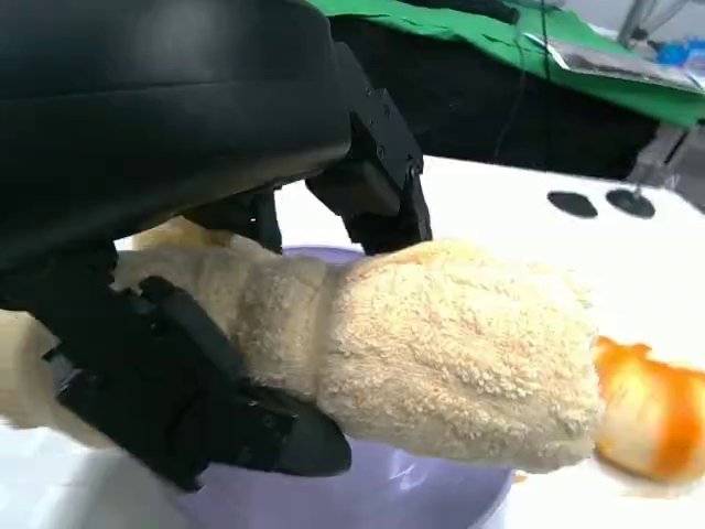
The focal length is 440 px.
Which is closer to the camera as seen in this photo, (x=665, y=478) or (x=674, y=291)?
(x=665, y=478)

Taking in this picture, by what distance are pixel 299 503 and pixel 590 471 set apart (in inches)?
6.08

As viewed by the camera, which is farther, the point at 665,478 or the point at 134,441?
the point at 665,478

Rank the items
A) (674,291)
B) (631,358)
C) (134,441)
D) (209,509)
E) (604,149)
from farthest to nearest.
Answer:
(604,149), (674,291), (631,358), (209,509), (134,441)

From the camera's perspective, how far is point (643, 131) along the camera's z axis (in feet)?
2.390

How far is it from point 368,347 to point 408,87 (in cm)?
71.2

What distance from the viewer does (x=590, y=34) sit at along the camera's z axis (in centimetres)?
98.9

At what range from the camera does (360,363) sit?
0.098 metres

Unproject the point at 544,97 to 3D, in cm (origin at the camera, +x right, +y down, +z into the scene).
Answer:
(31.1, -28.2, 71.8)

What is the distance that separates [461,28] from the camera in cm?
73.2

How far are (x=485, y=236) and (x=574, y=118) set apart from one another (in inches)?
18.57

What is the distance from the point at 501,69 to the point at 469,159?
0.156m

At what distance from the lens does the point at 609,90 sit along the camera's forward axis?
68.9cm

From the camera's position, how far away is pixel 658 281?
0.387 meters

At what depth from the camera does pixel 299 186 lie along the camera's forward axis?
1.371 ft

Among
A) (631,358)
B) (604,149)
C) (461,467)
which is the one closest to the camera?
(461,467)

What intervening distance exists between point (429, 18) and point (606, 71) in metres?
0.310

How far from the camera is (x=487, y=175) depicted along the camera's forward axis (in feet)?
1.672

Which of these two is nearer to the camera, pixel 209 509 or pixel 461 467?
pixel 209 509

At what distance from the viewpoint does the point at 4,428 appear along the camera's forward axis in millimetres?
196

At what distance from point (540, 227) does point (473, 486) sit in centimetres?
30.1

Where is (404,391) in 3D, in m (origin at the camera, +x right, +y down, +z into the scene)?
(0.010, 0.028, 0.096)

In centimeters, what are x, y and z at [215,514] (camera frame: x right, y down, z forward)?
(-5.8, 10.2, 17.6)
